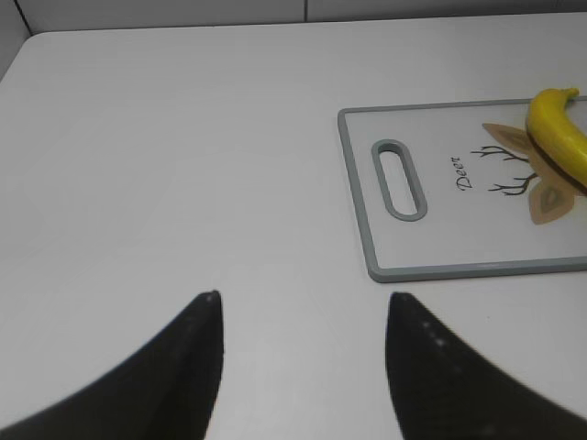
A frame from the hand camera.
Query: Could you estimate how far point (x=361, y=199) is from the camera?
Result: About 44.1 centimeters.
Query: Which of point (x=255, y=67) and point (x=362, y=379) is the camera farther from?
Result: Point (x=255, y=67).
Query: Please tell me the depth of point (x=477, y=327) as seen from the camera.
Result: About 36.4 centimeters.
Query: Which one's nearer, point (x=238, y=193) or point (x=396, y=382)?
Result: Point (x=396, y=382).
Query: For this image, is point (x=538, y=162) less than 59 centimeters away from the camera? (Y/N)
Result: Y.
